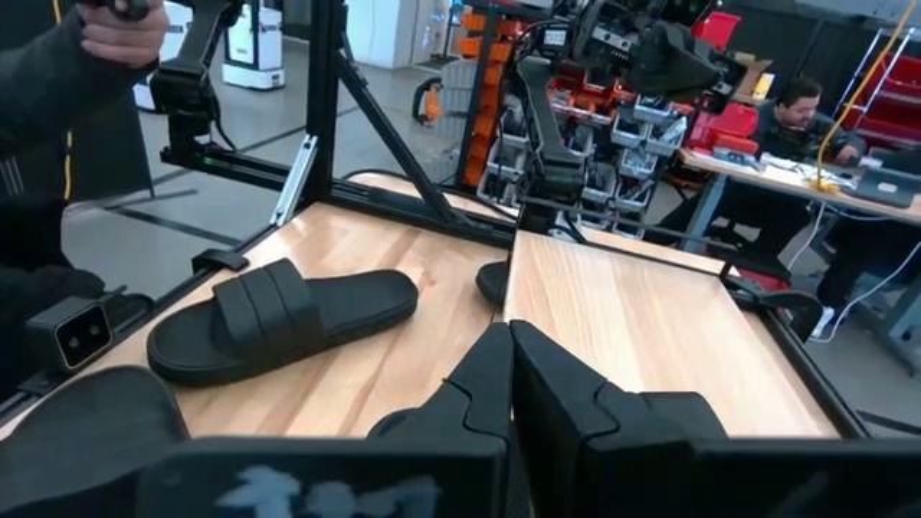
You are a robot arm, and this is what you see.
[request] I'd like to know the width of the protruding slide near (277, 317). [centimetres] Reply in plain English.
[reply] The protruding slide near (277, 317) measures 9.4 centimetres across.
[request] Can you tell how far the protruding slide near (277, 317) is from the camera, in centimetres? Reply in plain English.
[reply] The protruding slide near (277, 317) lies at roughly 40.7 centimetres from the camera.
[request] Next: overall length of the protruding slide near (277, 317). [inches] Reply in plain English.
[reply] Measured end to end, the protruding slide near (277, 317) is approximately 10.2 inches.
